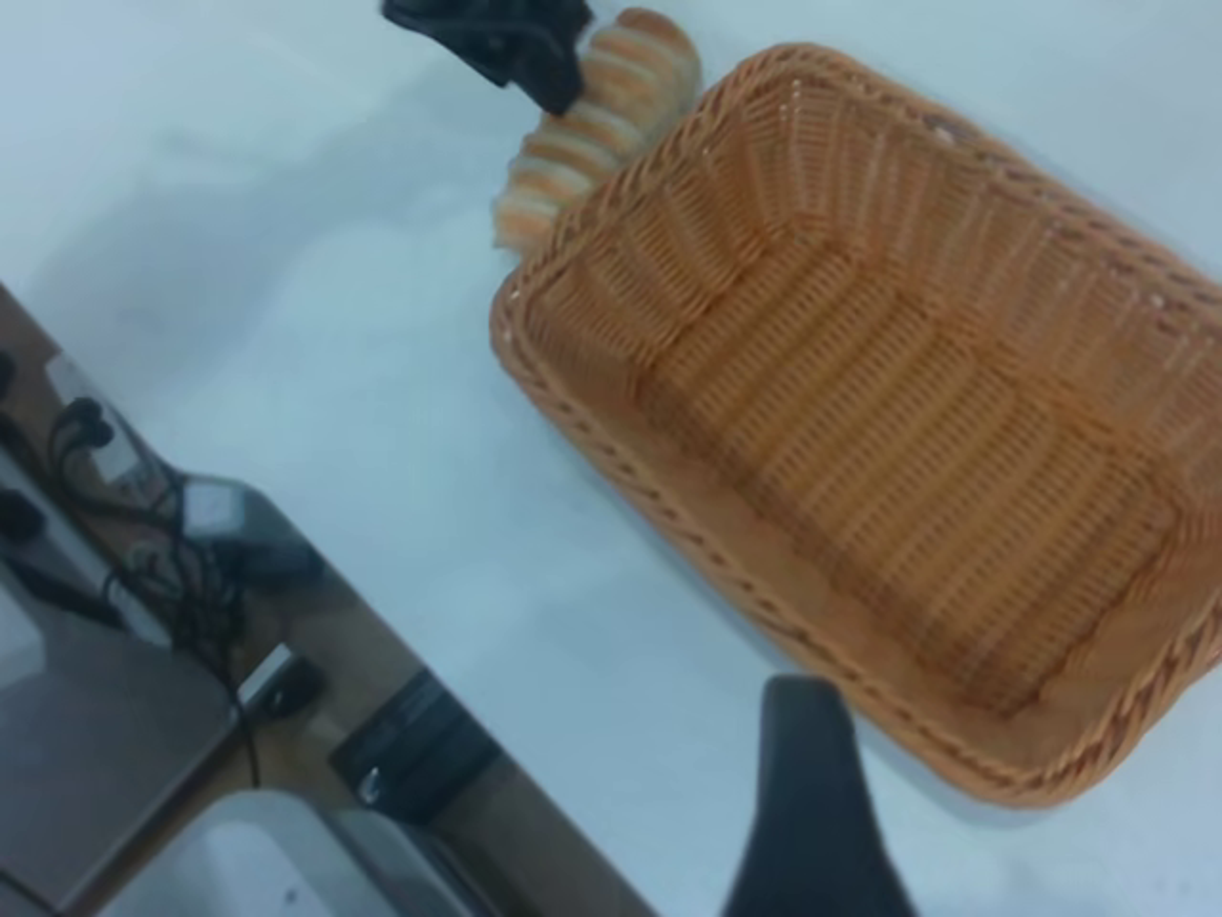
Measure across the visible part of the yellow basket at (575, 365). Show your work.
Real size ≈ 20.5 cm
Opposite edges: (742, 609), (1088, 205)
Apparent size = √((1088 − 742)² + (609 − 205)²) = 532 px
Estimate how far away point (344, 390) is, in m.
0.579
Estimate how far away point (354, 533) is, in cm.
55.2
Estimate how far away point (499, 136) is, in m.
0.609
